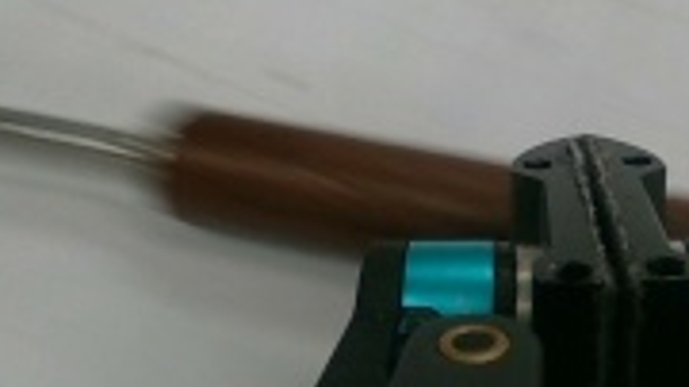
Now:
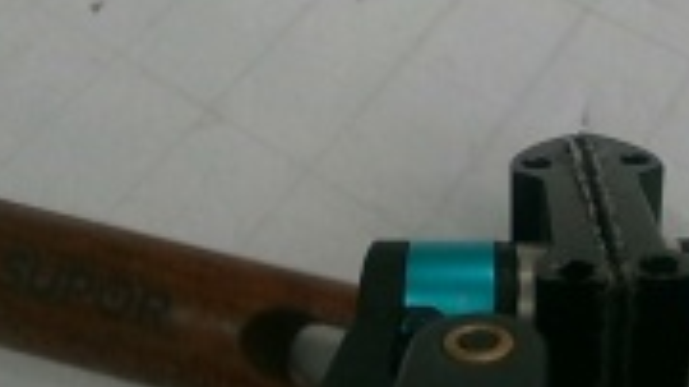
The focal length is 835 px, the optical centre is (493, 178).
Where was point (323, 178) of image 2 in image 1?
hidden
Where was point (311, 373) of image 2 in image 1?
hidden
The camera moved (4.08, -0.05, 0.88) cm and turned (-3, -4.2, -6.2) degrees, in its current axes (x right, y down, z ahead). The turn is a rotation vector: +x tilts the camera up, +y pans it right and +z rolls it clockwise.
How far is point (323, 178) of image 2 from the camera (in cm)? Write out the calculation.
In image 1: hidden, so can't triangulate
Estimated depth ≈ 12.1 cm
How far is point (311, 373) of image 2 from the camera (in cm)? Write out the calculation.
In image 1: hidden, so can't triangulate
Estimated depth ≈ 8.5 cm
